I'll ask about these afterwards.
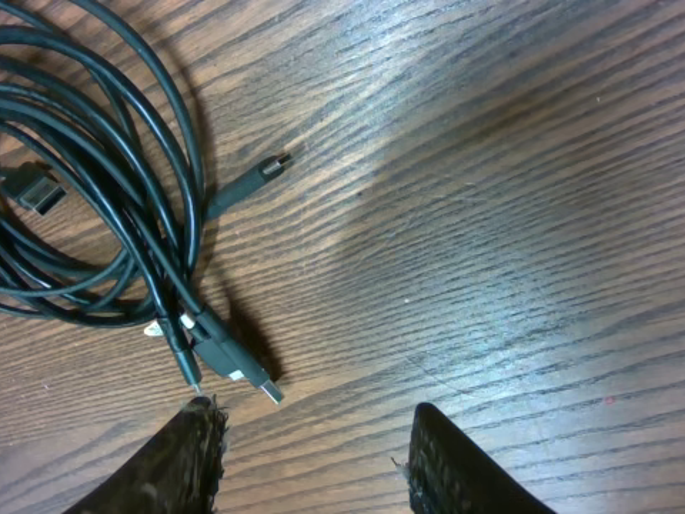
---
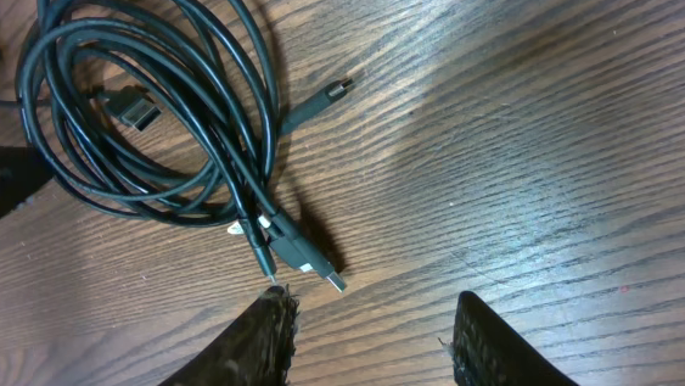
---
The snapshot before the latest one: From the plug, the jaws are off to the right as seen in the photo.
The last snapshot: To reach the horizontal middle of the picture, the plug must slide right.
